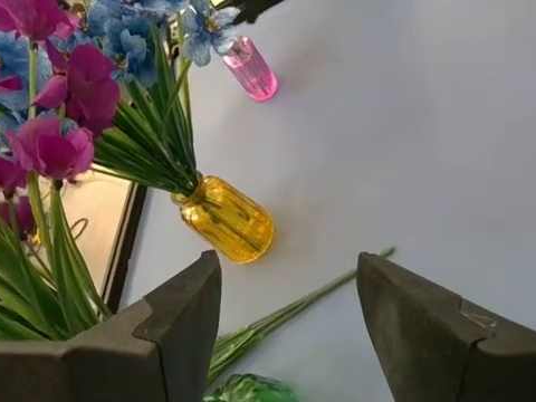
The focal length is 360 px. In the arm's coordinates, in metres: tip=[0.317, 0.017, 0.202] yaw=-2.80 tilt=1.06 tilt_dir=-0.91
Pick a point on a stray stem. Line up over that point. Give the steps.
Stray stem: at (305, 304)
Going straight down, the gripper lands at: (417, 380)
Offset right in the image ≈ -0.078 m
Offset up in the image ≈ 0.069 m
Image right, in the arm's axes = (cos(yaw), sin(yaw)) = (cos(-2.80), sin(-2.80)) = (-0.942, -0.335)
Image up, in the arm's axes = (-sin(yaw), cos(yaw)) = (0.335, -0.942)
Move = offset right × image right + offset up × image up = -0.078 × (-0.942, -0.335) + 0.069 × (0.335, -0.942) = (0.097, -0.039) m
Target = tip + move = (0.317, 0.017) + (0.097, -0.039) = (0.414, -0.022) m
Length of the move = √(0.097² + (-0.039)²) = 0.105 m
Already lined up (within 0.02 m)? 0.105 ≥ 0.02, so no
